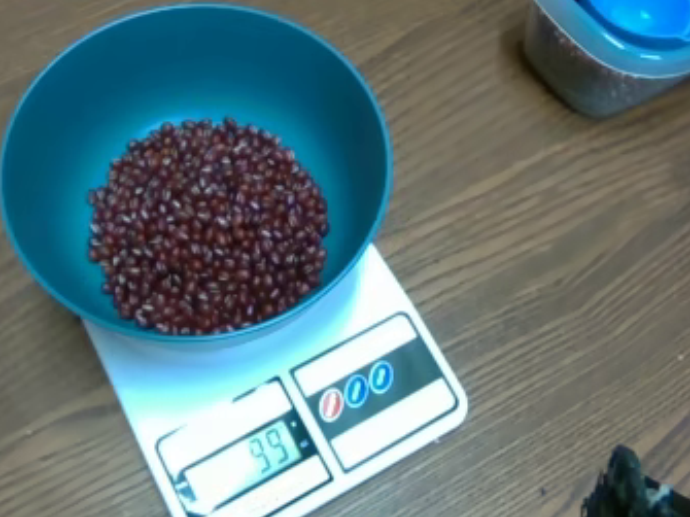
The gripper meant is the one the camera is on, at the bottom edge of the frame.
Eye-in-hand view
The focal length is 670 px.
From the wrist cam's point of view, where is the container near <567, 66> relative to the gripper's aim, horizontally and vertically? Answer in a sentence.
You'd go 17.2 cm to the right and 0.2 cm up.

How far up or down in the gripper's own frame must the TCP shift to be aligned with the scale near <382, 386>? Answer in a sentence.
For the arm to point straight at the scale near <382, 386>, its up/down shift in the gripper frame is 13.0 cm down.

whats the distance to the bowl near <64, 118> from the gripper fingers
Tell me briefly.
27.1 cm, roughly.

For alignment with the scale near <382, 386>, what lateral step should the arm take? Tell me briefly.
About 5.1 cm to the right.

